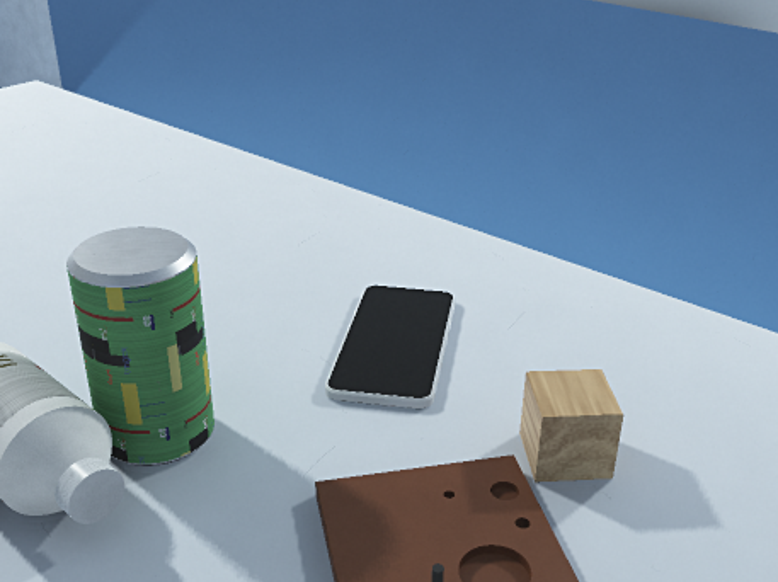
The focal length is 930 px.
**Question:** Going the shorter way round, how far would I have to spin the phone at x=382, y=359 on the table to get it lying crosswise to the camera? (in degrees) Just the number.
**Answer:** 80

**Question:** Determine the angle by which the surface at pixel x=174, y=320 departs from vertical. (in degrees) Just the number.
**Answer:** 0

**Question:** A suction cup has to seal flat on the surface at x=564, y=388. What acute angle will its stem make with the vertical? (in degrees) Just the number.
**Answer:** 0

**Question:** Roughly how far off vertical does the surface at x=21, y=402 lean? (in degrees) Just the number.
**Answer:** 82

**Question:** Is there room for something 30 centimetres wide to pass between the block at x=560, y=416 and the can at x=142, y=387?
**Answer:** Nope.

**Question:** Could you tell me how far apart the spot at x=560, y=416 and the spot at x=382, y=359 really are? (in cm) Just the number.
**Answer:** 15

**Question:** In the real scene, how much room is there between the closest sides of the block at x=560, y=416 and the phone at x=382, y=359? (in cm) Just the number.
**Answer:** 6

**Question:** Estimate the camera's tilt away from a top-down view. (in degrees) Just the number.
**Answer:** 61

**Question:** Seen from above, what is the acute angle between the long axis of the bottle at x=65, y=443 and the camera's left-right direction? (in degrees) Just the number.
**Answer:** 45

